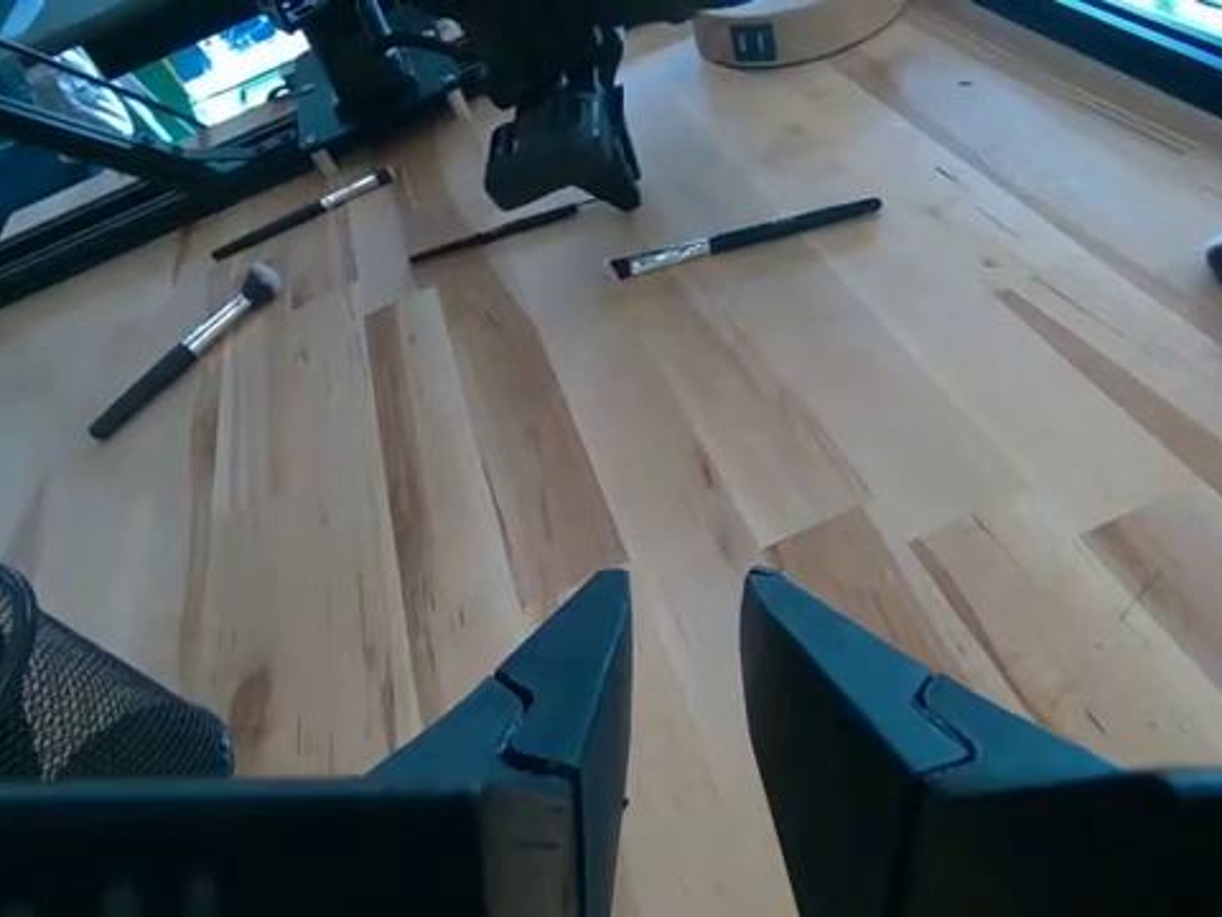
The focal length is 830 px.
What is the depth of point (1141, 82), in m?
0.40
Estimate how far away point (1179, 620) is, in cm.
23.3
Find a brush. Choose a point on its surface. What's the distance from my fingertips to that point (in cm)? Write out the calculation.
Where the fingertips would meet: pixel (701, 599), depth ≈ 10.9 cm
Brush: pixel (260, 284), depth ≈ 49.8 cm
Forward = object depth - fingertip depth = 49.8 - 10.9 = 38.9 cm
Right of the fingertips ≈ -22.9 cm
Down from the fingertips ≈ -12.4 cm
Distance = sqrt(forward^2 + right^2 + down^2) = sqrt(38.9^2 + (-22.9)^2 + (-12.4)^2) = 46.8 cm
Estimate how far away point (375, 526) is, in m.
0.35
